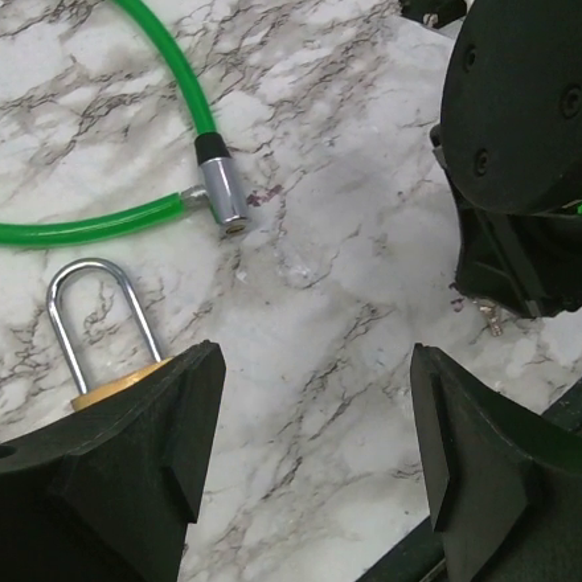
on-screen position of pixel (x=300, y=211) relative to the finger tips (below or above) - above
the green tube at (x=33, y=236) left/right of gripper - left
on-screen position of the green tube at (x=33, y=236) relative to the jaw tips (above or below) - above
